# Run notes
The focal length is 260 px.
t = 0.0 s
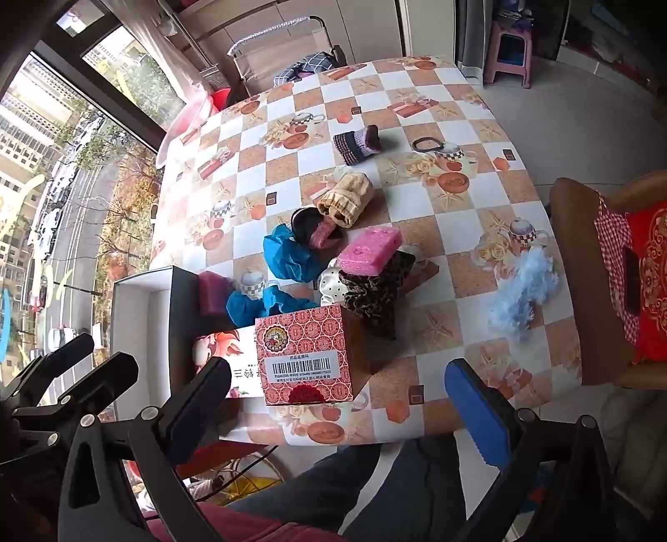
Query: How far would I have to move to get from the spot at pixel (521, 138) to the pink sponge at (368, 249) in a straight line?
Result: 1.293 meters.
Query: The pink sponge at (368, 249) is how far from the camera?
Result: 0.262 meters.
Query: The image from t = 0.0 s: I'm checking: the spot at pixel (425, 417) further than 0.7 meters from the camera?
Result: No.
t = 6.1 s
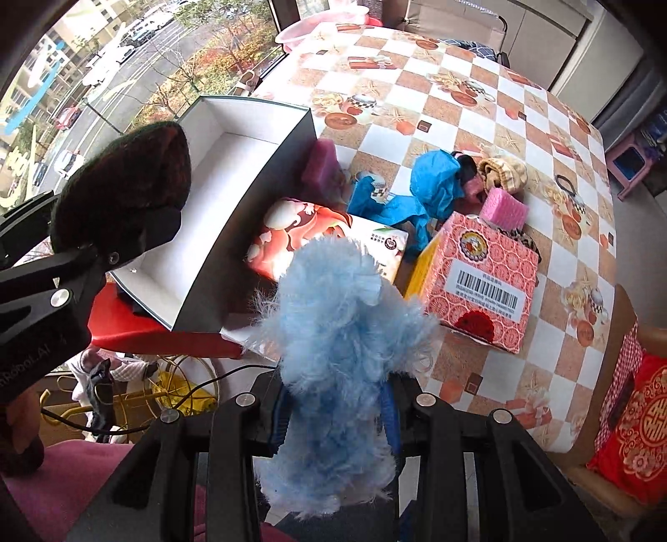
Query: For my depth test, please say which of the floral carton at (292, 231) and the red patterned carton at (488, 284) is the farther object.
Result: The floral carton.
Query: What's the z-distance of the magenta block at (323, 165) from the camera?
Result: 0.287 meters.
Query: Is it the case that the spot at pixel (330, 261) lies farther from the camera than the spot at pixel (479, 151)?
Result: No.
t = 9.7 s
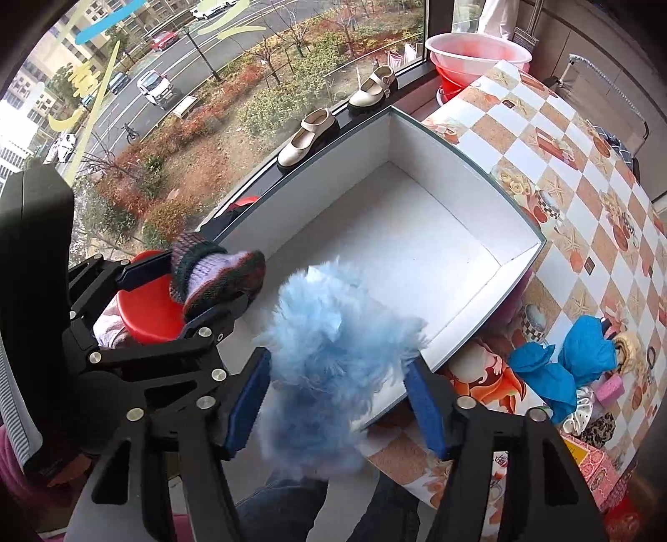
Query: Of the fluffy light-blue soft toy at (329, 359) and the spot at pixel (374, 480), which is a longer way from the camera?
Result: The spot at pixel (374, 480).
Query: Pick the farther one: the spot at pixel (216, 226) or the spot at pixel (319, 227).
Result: The spot at pixel (216, 226).
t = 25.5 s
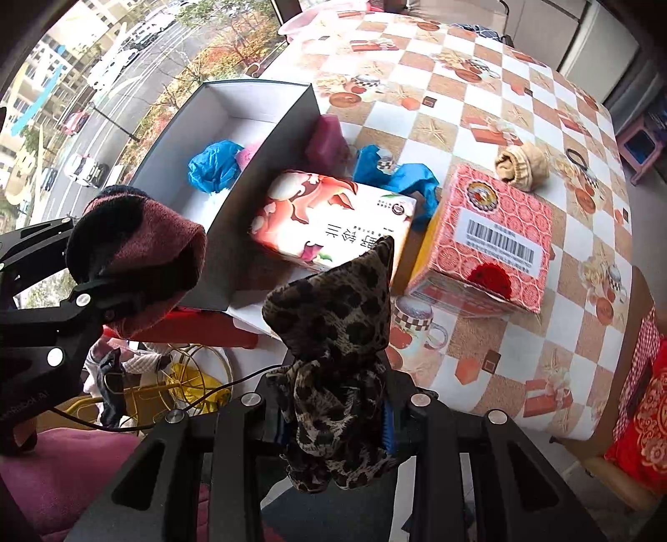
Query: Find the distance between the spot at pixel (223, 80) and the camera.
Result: 0.254 meters.
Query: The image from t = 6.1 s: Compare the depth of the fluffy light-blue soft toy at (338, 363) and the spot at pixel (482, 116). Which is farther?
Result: The spot at pixel (482, 116).
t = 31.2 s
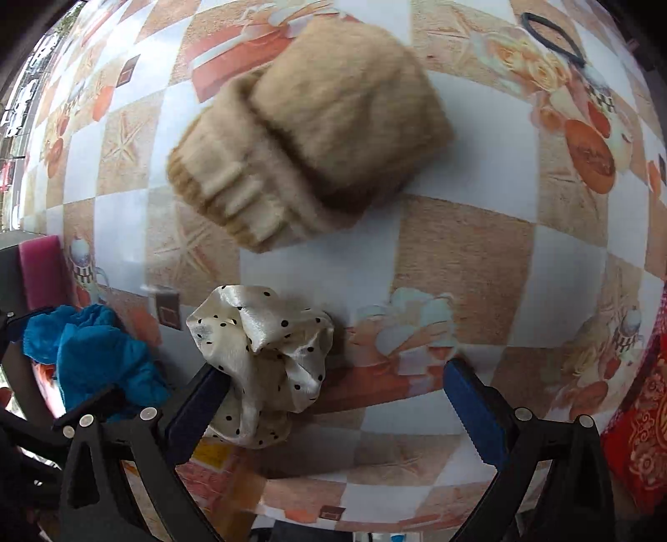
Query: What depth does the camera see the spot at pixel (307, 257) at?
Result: 0.106 meters.
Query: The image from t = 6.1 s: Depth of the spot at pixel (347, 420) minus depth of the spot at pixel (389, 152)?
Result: -0.242 meters.
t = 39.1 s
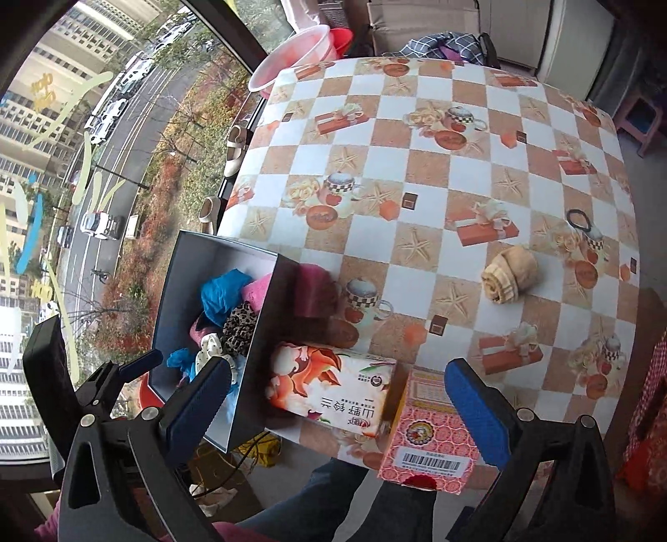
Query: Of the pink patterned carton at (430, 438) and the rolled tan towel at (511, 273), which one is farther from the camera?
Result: The rolled tan towel.
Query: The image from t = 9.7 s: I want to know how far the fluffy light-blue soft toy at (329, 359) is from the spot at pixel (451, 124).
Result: 0.379 meters.
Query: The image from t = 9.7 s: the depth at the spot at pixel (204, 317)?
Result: 0.127 meters.
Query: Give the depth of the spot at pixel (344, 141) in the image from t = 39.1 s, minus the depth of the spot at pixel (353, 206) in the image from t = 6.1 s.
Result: 0.121 meters.
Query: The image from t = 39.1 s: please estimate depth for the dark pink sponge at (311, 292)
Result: 0.328 meters.
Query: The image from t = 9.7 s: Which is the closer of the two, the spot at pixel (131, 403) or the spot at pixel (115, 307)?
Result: The spot at pixel (131, 403).
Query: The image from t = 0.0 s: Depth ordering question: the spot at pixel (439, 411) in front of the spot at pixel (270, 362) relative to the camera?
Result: No.
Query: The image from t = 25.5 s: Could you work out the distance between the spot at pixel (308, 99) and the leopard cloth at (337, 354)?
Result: 0.286 meters.
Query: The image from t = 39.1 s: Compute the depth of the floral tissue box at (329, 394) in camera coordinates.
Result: 0.278 meters.
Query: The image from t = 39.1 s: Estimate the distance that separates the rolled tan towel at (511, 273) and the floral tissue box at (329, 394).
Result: 0.251 meters.
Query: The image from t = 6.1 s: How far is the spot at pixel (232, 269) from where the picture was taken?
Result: 0.269 meters.
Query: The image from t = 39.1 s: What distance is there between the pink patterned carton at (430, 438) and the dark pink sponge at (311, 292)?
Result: 0.223 meters.
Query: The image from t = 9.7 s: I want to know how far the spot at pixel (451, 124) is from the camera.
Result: 0.306 meters.
